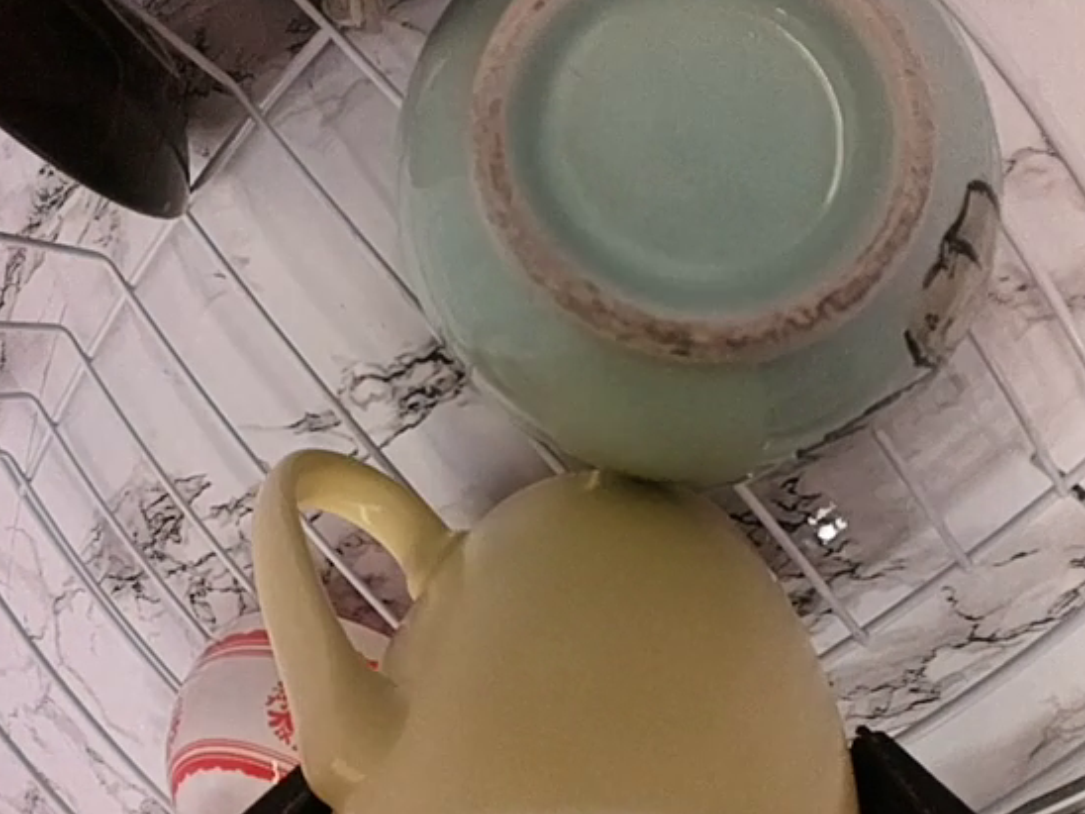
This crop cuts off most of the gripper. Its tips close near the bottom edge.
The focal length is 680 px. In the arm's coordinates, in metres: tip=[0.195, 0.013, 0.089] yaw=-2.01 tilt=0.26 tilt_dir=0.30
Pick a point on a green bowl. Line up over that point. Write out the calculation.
Green bowl: at (690, 195)
Going straight down, the gripper lands at: (646, 560)
Error right in the picture ≈ 0.012 m
Error up in the picture ≈ 0.082 m
Picture right, in the arm's axes = (cos(yaw), sin(yaw)) = (cos(-2.01), sin(-2.01)) = (-0.425, -0.905)
Picture up, in the arm's axes = (-sin(yaw), cos(yaw)) = (0.905, -0.425)
Move = error right * picture right + error up * picture up = 0.012 * (-0.425, -0.905) + 0.082 * (0.905, -0.425) = (0.069, -0.046) m
New position = tip + move = (0.195, 0.013) + (0.069, -0.046) = (0.264, -0.033) m
Distance to move = sqrt(0.069^2 + (-0.046)^2) = 0.083 m
Lined up to begin with (within 0.02 m)? 0.083 >= 0.02, so no
